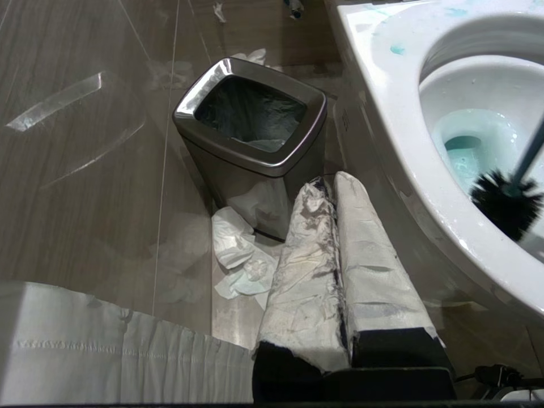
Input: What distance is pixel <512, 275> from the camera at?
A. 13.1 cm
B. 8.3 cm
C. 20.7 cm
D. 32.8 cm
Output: D
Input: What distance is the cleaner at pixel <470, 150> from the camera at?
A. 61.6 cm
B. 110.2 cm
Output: A
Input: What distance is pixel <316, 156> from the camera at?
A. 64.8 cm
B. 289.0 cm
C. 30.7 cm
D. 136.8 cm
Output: A
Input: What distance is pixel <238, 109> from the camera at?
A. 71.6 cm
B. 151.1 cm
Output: A
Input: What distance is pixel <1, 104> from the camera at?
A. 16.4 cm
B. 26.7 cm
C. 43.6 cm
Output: B
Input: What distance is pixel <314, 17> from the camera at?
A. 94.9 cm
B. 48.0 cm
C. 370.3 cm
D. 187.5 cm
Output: A
